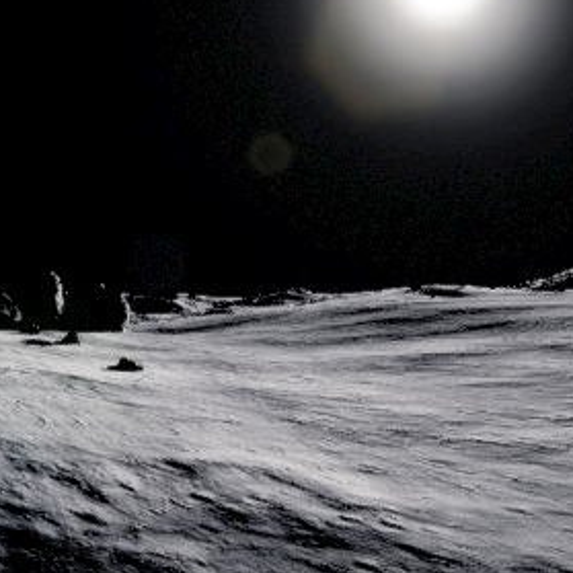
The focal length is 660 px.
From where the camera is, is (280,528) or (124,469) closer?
(280,528)

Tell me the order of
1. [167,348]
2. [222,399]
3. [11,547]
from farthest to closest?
[167,348] → [222,399] → [11,547]

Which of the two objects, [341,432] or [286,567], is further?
[341,432]

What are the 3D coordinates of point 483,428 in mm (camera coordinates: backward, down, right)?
(-27713, 5391, 7516)

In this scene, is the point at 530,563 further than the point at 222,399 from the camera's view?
No

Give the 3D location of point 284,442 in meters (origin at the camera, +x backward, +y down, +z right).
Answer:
(-23.31, 5.19, -0.24)

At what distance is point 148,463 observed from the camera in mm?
19204

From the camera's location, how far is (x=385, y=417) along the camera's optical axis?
2932 centimetres

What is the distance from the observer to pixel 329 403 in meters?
32.8

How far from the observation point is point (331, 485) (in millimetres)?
19096

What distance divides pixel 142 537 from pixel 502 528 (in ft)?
27.5

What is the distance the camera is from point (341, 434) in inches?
1001

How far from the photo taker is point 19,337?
58.9 meters

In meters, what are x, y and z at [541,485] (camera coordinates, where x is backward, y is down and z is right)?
(-20.20, 5.45, 6.97)

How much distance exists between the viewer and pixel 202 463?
778 inches

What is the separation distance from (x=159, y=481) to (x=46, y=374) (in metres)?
17.3

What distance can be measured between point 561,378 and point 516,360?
401 inches

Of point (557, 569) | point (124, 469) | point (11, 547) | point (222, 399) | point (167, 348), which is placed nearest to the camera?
point (11, 547)

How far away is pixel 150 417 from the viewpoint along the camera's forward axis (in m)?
24.5

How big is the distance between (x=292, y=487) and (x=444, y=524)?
12.9 feet

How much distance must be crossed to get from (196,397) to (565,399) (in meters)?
18.0

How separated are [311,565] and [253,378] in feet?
93.7

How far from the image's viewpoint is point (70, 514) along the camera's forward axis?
49.6ft
